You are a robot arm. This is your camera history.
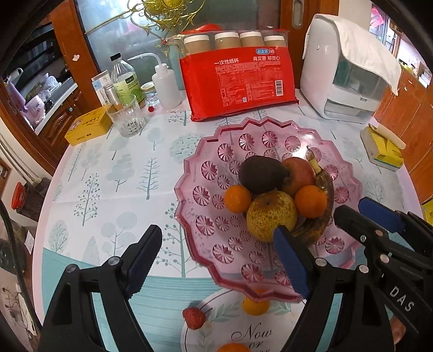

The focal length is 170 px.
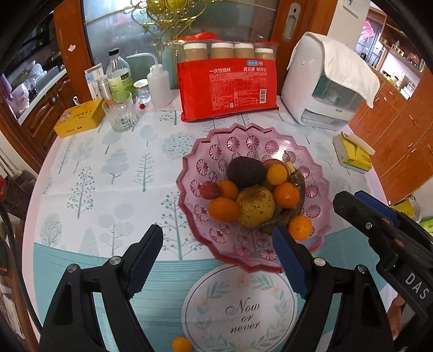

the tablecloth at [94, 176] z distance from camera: 31.0 centimeters
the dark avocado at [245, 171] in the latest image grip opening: 6.9 centimeters
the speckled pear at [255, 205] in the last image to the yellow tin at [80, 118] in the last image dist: 52.1 centimeters
